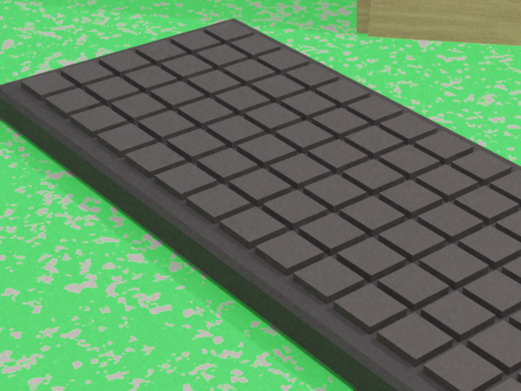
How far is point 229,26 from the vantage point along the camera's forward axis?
1.773 feet

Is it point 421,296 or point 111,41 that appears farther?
point 111,41

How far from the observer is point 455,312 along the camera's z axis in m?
0.36

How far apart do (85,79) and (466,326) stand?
0.687 feet

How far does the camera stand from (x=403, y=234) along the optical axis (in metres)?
0.40

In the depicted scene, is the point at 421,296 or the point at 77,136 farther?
the point at 77,136

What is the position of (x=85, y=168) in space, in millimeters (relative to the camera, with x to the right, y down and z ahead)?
(-66, -10, 442)

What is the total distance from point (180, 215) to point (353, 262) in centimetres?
6.5

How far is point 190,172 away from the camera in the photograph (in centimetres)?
42.5

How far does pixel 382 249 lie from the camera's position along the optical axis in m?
0.39

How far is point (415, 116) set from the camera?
470mm

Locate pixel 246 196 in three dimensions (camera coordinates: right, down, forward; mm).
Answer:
(-5, 0, 415)

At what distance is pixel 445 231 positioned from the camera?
0.40m

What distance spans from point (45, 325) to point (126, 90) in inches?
5.40

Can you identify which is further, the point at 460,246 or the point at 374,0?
the point at 374,0

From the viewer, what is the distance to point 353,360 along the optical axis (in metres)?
0.35
